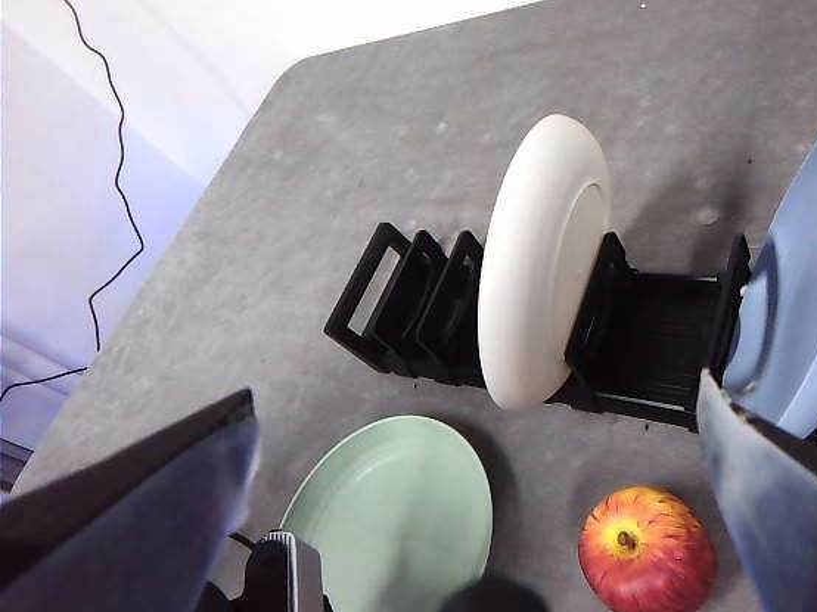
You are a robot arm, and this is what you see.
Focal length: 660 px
the apple near (646, 555) offset left or right:
89 millimeters right
TCP to the green plate near (391, 516) along tool axis:
309 millimeters
camera depth of the apple near (646, 555):
361 millimeters
the green plate near (391, 516) sideways distance from gripper:
72 millimeters left
